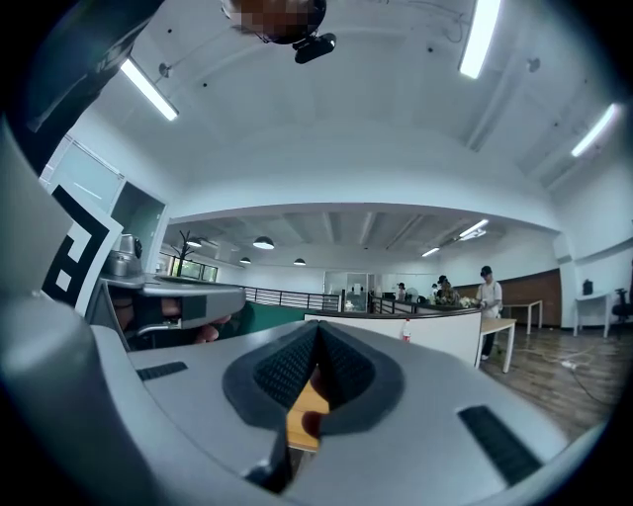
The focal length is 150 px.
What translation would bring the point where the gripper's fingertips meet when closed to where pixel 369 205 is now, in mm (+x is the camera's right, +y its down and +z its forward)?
(565, -555, 1438)

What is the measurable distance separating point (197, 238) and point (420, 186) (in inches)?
226.74

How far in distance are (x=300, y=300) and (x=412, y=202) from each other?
229.86 inches

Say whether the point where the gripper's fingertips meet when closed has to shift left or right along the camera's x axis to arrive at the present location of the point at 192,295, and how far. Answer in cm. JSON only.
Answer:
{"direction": "left", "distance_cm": 8.7}

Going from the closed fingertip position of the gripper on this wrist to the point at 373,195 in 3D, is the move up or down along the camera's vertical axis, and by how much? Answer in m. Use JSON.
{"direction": "up", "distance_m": 0.667}

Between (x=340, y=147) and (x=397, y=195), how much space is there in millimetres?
1022

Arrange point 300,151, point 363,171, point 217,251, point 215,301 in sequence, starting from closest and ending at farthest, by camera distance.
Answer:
point 215,301, point 363,171, point 300,151, point 217,251

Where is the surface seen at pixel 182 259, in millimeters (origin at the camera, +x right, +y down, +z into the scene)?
(-1734, 107, 1529)

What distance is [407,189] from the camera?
4.895 ft

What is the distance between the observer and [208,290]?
10.7cm

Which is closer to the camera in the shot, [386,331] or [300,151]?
[386,331]

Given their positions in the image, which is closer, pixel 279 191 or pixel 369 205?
pixel 369 205

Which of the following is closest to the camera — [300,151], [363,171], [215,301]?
[215,301]

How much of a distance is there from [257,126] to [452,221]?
5424mm

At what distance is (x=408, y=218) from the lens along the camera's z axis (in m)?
4.03

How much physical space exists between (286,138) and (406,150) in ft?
5.87

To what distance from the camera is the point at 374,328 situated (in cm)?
114.4

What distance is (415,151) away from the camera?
5.324 ft

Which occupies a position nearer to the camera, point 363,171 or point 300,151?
point 363,171

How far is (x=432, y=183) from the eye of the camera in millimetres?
1470

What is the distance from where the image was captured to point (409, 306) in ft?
9.14

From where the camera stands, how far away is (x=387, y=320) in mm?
1141

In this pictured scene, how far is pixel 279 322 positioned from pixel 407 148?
266.9cm

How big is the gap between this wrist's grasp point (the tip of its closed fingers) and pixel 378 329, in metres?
1.31

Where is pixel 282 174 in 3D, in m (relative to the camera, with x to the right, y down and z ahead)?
(-0.472, -1.015, 1.825)

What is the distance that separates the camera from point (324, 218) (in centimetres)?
462.9

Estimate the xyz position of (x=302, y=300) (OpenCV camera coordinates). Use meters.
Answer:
(-0.690, 2.165, 6.280)
